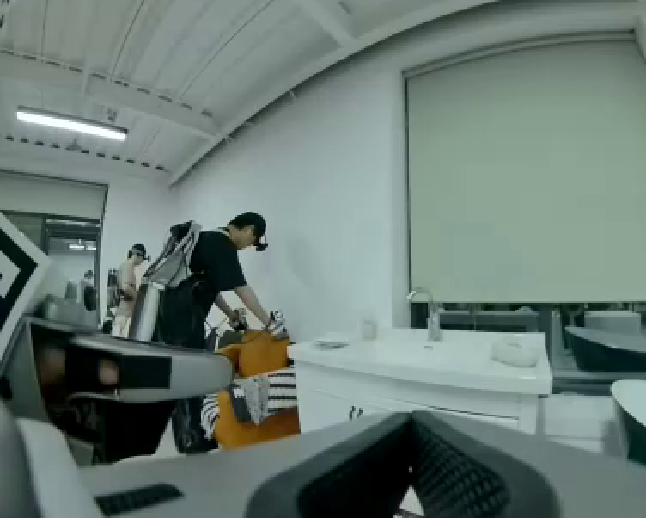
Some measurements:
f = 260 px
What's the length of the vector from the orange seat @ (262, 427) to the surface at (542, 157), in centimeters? My estimate is 204.1 centimeters.
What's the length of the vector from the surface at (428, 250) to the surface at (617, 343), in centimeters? My estimate is 149.5 centimeters.
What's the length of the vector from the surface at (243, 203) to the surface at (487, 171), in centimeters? My estimate is 206.1 centimeters.
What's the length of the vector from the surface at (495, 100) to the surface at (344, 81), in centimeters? My estimate is 109.4 centimeters.
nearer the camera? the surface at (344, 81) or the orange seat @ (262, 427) That would be the orange seat @ (262, 427).
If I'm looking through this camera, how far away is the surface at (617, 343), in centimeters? Roughly 90.7 centimeters from the viewpoint.
